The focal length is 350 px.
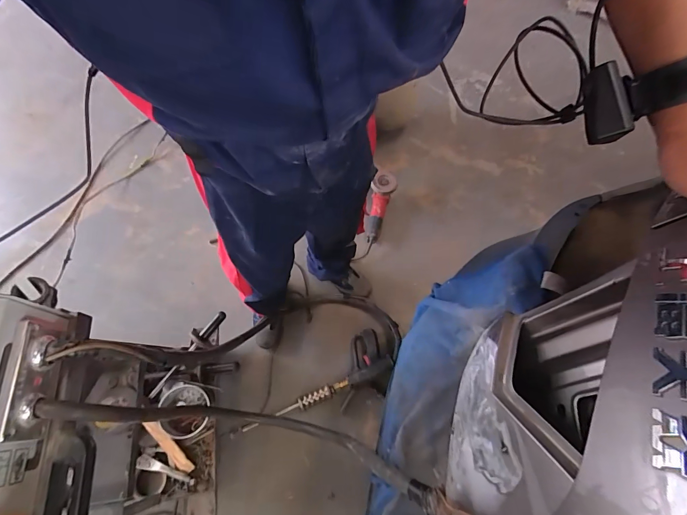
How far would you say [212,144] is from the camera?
44.5 cm

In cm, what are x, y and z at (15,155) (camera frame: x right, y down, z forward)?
(-149.1, -46.3, 157.5)

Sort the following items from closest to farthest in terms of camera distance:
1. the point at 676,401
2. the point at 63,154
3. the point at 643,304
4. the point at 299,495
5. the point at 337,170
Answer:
1. the point at 676,401
2. the point at 643,304
3. the point at 337,170
4. the point at 299,495
5. the point at 63,154

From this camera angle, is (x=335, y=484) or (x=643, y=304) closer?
(x=643, y=304)

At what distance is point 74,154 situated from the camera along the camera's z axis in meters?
1.656

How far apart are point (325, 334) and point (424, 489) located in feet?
2.635

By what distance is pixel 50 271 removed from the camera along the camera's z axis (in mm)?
1331

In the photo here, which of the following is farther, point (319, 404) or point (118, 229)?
point (118, 229)

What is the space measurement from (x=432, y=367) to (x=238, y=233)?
40.6 cm

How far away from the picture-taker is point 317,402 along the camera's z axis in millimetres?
1112

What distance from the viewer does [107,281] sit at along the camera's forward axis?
1320mm

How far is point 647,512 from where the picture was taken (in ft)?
1.063

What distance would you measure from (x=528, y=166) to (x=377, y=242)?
80.4cm

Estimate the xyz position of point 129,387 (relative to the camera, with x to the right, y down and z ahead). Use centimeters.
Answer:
(-49.6, 30.2, 80.1)

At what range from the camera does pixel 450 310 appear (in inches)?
22.94

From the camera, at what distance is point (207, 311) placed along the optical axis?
4.156 feet

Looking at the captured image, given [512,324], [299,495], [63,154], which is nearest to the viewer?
[512,324]

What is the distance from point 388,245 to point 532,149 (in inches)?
32.39

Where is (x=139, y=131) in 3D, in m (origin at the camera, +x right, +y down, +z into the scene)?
(-0.901, -0.555, 1.529)

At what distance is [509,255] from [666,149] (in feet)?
0.824

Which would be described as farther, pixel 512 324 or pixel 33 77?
pixel 33 77

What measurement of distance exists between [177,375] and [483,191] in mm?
1404

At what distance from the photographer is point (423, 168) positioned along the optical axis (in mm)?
1603
